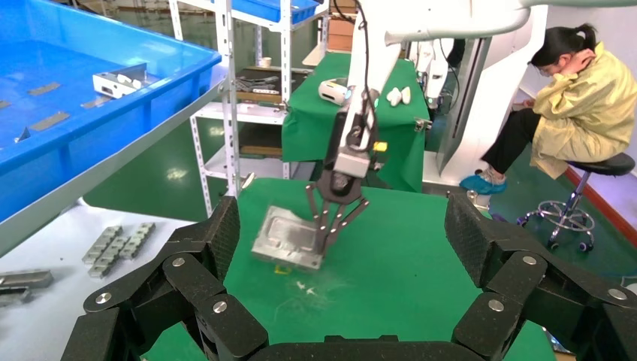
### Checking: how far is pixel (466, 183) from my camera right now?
Around 1964 mm.

